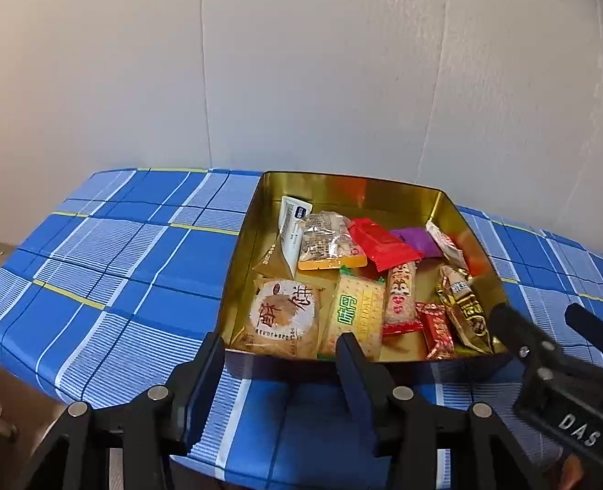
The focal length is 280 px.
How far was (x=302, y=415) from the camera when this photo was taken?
7.46 inches

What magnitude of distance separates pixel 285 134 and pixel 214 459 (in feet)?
1.544

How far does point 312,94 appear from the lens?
41.6 centimetres

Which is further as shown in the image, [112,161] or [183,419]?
[112,161]

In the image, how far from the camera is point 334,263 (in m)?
0.297

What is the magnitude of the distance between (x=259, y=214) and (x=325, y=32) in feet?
1.008

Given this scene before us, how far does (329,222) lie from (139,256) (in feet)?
0.777

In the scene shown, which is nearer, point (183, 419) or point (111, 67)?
point (183, 419)

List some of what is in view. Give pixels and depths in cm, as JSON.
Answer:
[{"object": "checked cloth", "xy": [103, 287], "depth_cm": 26.7}, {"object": "pale wall", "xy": [332, 80], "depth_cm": 39.7}]

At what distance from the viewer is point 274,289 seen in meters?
0.242

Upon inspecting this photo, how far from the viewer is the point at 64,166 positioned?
0.529 m

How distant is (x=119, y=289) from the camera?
0.884 ft

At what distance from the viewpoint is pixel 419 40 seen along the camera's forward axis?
0.329 m

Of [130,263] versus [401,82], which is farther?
[401,82]

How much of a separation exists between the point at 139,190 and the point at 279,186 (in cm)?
25.8

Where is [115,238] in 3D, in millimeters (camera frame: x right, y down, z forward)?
(-262, -13, 337)

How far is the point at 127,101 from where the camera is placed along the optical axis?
430mm

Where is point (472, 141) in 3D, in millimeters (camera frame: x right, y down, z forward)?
(312, -190, 419)
